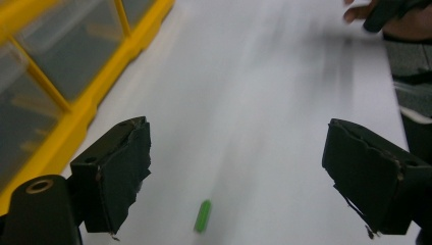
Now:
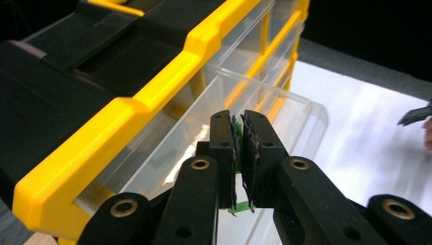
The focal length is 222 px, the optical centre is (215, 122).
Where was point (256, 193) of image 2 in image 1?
on the gripper
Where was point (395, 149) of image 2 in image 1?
[314, 40]
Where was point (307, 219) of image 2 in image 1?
on the gripper
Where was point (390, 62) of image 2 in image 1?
hidden
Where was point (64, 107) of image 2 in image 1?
out of view
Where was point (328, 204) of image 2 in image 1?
on the gripper
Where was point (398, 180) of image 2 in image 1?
[324, 69]
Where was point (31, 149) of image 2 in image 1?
out of view
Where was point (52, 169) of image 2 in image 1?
out of view
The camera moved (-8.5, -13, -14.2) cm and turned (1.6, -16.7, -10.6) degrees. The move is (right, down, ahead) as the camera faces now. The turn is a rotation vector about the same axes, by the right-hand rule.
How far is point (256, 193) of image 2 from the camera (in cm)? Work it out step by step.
Same point in image 1: it moves with the camera, so can't triangulate
Depth ≈ 8.1 cm
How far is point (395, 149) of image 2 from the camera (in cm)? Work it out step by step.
Same point in image 1: (314, 40)
Lens distortion: small
Corrected for the turn = (314, 40) rotated by (-1.6, 16.7, 10.6) degrees = (421, 60)
Shift in y = 60 - 149 = -89 px
Pixels from centre = 60 - 122 = -62 px
Depth = (focal length * move down - pixels from centre * move ahead) / shift = (222 * (-13) - (-62) * (-14.2)) / (-89) = (-2886 - 880.4) / (-89) = -3766.4 / (-89) = 42.3 cm
